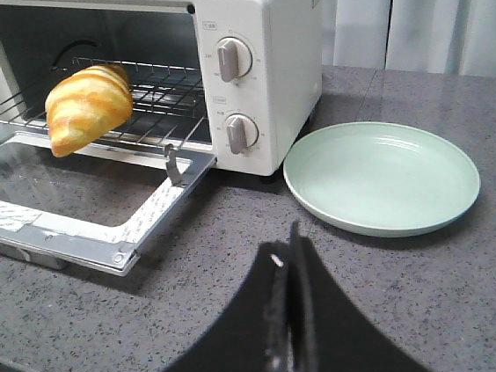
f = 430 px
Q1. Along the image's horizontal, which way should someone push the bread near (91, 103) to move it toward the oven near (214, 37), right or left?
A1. right

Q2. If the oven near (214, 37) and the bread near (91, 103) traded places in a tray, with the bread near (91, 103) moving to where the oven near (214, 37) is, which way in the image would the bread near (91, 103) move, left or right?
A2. right

